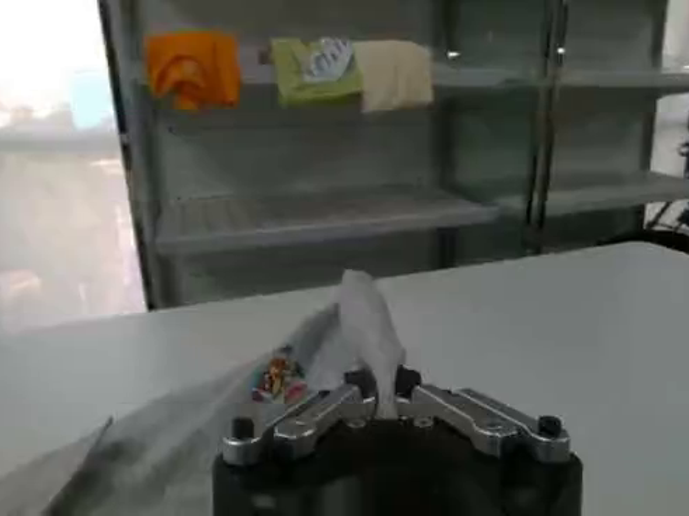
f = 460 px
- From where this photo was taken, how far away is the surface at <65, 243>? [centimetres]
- About 153.1 centimetres.
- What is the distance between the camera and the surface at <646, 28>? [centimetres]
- About 178.8 centimetres.
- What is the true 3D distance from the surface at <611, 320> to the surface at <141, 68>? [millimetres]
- About 966 millimetres.
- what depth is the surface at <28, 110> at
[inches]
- About 55.2 inches.
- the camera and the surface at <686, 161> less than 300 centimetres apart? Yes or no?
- Yes.
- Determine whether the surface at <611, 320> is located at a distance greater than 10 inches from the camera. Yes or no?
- Yes.
